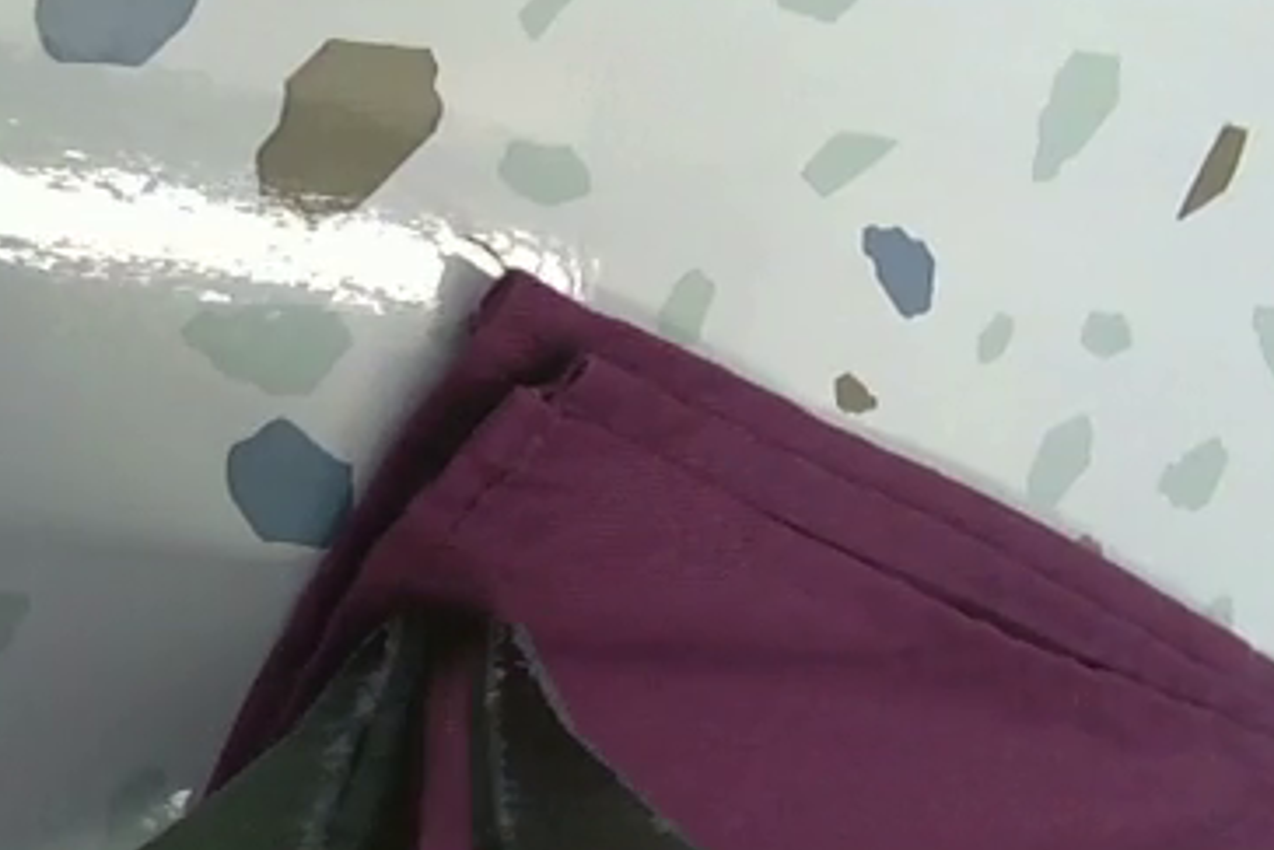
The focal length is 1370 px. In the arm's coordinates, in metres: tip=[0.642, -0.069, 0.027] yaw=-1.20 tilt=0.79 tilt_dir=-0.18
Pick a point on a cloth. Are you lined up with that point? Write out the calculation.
Cloth: at (894, 697)
Where the gripper would land if lowered straight down: (427, 620)
Gap right in the picture ≈ 0.072 m
Gap up in the picture ≈ -0.023 m
Picture right, in the arm's axes = (cos(yaw), sin(yaw)) = (cos(-1.20), sin(-1.20)) = (0.362, -0.932)
Picture up, in the arm's axes = (-sin(yaw), cos(yaw)) = (0.932, 0.362)
Move = gap right · picture right + gap up · picture up = 0.072 · (0.362, -0.932) + (-0.023) · (0.932, 0.362) = (0.005, -0.075) m
Target = tip + move = (0.642, -0.069) + (0.005, -0.075) = (0.647, -0.144) m
Length of the move = √(0.005² + (-0.075)²) = 0.075 m
Lined up (within 0.02 m)? 0.075 ≥ 0.02, so no
